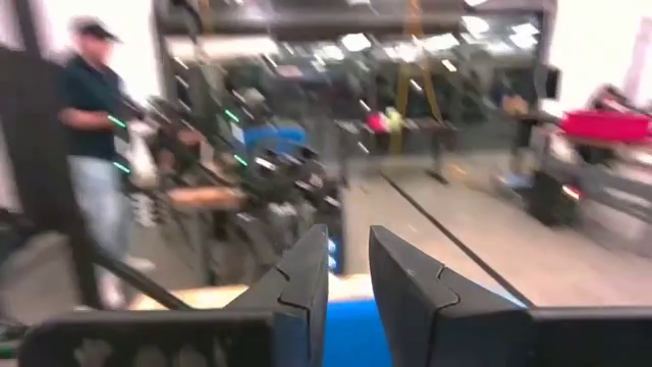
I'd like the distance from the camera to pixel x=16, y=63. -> I'd estimate 1.8ft.
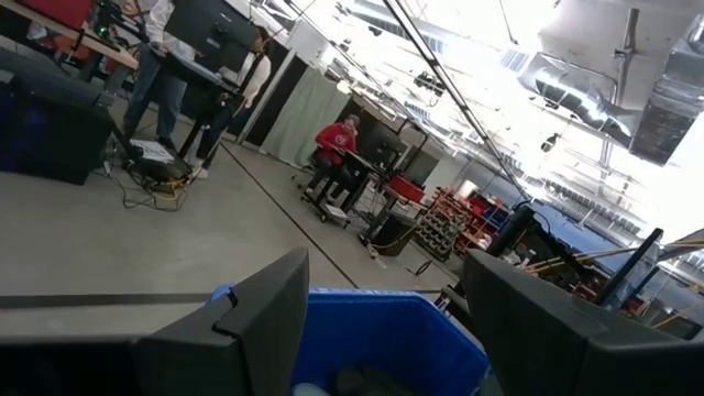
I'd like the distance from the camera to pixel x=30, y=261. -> I'd estimate 5.4ft.
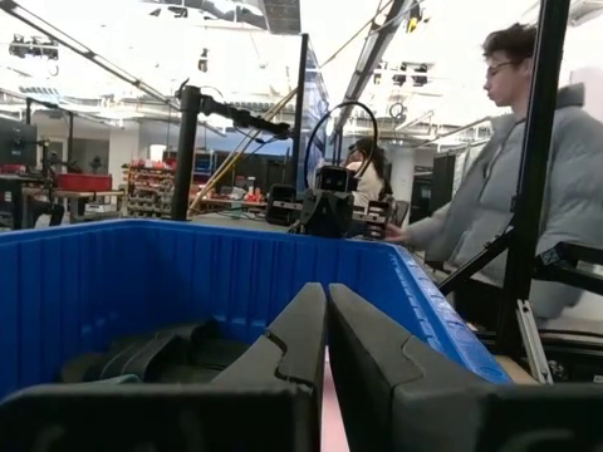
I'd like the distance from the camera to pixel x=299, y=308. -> I'd estimate 0.3ft.
